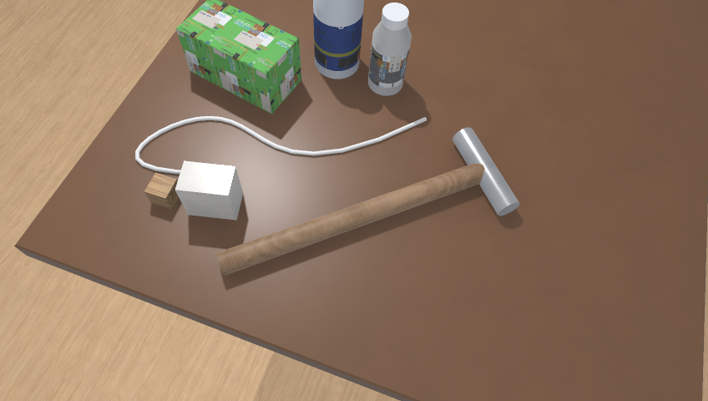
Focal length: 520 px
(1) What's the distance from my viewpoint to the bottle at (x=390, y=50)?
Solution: 59.8 cm
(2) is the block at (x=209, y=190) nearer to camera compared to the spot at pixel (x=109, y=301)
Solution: yes
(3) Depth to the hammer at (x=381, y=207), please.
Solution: 56.2 cm
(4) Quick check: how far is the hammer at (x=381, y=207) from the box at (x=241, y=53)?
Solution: 24.0 cm
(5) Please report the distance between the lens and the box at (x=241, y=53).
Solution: 59.3 cm
